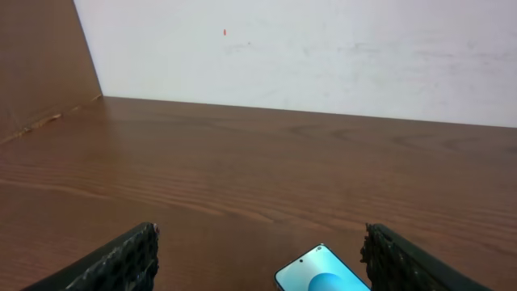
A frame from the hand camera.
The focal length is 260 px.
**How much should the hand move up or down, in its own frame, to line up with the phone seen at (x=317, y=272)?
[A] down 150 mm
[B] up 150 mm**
[A] down 150 mm

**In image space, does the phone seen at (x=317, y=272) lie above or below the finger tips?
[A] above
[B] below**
[B] below

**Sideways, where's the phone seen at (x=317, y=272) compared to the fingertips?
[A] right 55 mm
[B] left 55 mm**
[A] right 55 mm

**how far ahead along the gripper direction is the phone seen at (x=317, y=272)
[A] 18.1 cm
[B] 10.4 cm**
[B] 10.4 cm

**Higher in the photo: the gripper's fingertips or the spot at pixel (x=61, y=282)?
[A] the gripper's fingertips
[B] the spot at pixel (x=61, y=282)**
[A] the gripper's fingertips

